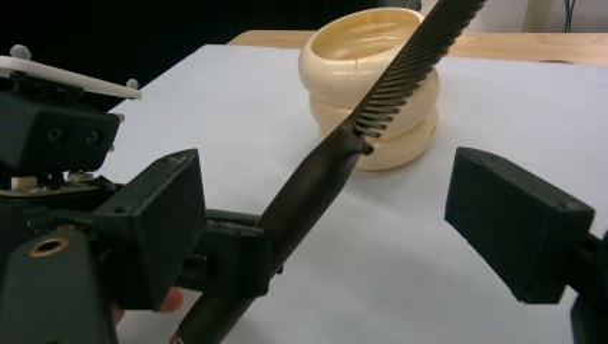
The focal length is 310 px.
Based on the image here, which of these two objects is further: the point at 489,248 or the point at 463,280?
the point at 463,280

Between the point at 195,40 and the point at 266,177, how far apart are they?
1044mm

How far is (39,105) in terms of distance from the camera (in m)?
0.13

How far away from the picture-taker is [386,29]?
0.846ft

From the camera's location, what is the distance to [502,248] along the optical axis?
3.20 inches

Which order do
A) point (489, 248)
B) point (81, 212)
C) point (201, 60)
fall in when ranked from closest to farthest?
point (489, 248) → point (81, 212) → point (201, 60)

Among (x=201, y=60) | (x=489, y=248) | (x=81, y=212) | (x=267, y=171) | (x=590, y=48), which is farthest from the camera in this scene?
(x=201, y=60)

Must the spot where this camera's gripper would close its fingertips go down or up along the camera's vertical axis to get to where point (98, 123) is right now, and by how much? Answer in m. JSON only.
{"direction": "up", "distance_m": 0.032}

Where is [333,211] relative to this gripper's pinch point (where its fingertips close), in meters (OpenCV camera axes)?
(0.015, 0.022, 0.130)

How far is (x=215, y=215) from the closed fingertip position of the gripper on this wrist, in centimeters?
5.3

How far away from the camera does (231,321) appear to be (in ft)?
0.38

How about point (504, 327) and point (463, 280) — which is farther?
point (463, 280)

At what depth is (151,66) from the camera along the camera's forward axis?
3.232 feet

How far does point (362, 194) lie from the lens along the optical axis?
24.6 centimetres

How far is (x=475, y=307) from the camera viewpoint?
0.17 meters

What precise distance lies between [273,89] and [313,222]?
0.33 meters

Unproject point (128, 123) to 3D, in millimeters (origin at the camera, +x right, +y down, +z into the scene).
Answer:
(-254, -71, 451)

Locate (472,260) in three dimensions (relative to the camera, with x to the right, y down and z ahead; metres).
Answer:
(0.103, 0.053, 0.187)

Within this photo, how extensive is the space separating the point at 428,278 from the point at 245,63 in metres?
0.42

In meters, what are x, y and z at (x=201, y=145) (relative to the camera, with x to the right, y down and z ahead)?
(-0.117, -0.032, 0.360)

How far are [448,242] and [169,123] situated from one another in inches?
14.35

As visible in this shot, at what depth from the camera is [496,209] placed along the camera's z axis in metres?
0.08

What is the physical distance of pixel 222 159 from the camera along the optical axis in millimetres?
328

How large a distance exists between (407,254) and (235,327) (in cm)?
12.0

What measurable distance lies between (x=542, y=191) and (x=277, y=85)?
1.220 feet

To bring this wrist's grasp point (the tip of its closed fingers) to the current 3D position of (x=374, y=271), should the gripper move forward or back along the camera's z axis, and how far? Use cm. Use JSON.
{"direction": "forward", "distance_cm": 8.7}
